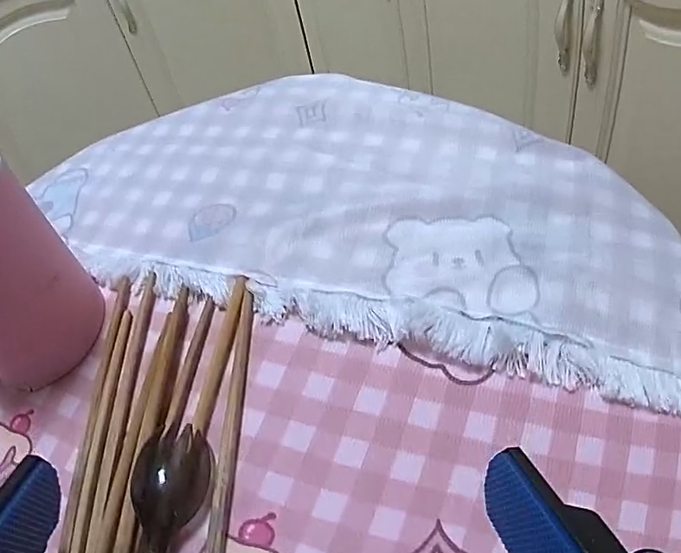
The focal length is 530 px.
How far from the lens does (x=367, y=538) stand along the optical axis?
0.188 metres

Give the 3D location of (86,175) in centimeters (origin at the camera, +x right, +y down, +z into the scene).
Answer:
(-19.0, -8.0, 36.9)

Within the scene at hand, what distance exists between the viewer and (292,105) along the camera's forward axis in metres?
0.372

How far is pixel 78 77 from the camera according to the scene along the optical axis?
1030 mm

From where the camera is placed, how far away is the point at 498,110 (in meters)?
0.881

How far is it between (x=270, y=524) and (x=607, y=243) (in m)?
0.213

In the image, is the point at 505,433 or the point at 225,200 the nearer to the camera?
the point at 505,433

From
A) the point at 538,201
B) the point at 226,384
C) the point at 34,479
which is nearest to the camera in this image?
the point at 34,479

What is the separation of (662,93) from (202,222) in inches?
23.42

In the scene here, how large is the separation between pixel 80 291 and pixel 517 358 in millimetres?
219

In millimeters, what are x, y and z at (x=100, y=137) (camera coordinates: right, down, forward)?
(-561, -341, 1155)

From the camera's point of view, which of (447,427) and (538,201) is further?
(538,201)

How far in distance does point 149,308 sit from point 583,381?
0.221 m

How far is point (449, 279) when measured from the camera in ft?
0.848

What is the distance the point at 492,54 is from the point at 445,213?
0.652 m

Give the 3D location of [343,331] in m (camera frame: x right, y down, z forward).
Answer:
(0.001, 0.025, 0.250)

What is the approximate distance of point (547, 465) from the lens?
0.639 feet

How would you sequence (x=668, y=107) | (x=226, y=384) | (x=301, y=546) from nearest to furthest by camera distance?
1. (x=301, y=546)
2. (x=226, y=384)
3. (x=668, y=107)

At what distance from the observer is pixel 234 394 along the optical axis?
0.232 metres

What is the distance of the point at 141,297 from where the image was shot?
28.4cm

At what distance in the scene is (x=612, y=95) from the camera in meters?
0.645

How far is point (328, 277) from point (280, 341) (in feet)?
0.136

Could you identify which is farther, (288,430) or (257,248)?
(257,248)
